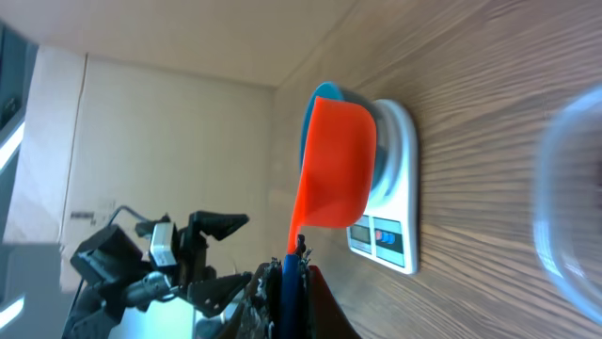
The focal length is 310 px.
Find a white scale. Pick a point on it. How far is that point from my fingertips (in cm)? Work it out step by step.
Where the fingertips would meet: at (297, 280), depth ≈ 9.5 cm
White scale: at (381, 235), depth ≈ 40.0 cm
Forward = object depth − fingertip depth = 40.0 − 9.5 = 30.5 cm
Right of the fingertips ≈ 10.9 cm
Down from the fingertips ≈ 5.4 cm
Total distance = √(forward² + right² + down²) = √(30.5² + 10.9² + 5.4²) = 32.8 cm
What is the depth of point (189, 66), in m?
0.96
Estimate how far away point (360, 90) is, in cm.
52.2
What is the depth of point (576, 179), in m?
0.16
